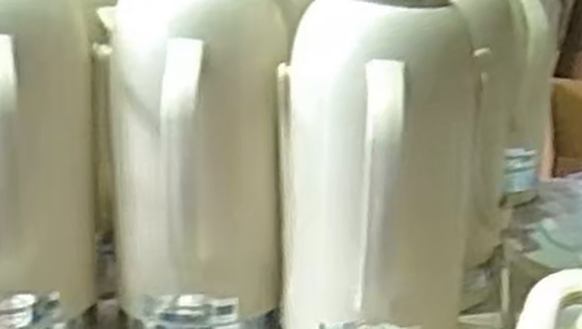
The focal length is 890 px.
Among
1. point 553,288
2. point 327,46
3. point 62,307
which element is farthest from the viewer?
point 62,307

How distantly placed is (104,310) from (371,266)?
29.4cm

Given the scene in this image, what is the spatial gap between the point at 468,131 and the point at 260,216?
19.2 cm

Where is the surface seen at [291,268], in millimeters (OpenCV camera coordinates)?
(0, 86, 739)

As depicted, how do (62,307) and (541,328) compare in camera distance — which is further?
(62,307)

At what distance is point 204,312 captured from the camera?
0.787 metres

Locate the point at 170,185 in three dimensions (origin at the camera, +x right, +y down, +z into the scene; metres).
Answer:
(-0.090, 0.016, 0.685)

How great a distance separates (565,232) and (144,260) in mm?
557

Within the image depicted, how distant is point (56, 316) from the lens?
0.792m

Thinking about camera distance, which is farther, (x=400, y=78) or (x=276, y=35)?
(x=276, y=35)

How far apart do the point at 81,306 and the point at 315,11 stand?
1.111 feet

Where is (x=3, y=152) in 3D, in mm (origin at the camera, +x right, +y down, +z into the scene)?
(-209, -9, 672)

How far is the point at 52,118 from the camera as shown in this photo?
29.54 inches

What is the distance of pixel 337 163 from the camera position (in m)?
0.711

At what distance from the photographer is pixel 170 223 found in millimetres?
693

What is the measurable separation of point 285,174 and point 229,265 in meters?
0.091

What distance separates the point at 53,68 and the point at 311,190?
0.765ft

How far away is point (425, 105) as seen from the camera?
652 mm

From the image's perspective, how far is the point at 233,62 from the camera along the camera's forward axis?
0.723m

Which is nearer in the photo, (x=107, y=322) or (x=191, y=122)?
(x=191, y=122)

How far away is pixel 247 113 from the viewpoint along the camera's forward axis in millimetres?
738

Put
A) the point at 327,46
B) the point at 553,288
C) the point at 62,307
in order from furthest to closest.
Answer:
the point at 62,307 → the point at 327,46 → the point at 553,288

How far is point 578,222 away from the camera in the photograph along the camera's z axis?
1.087 meters
